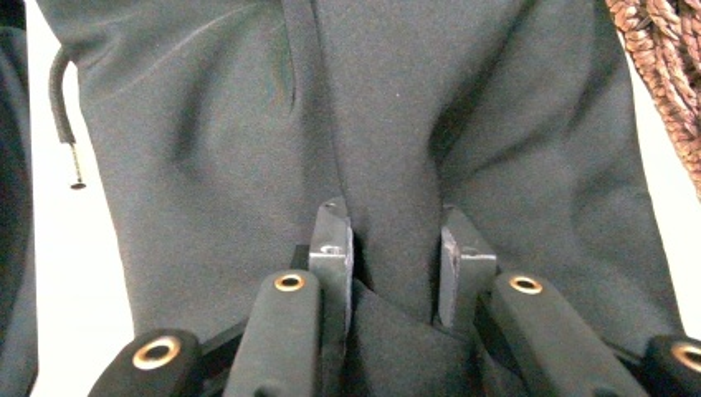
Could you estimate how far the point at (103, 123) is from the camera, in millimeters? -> 118 millimeters or so.
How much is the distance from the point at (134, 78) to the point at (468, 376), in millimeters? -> About 134 millimeters apart.
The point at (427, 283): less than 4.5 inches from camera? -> yes
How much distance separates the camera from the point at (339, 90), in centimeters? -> 8.5 centimeters or so.
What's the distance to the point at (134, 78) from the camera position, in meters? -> It's 0.122 meters away.
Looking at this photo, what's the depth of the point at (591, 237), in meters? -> Somewhere near 0.099 meters.
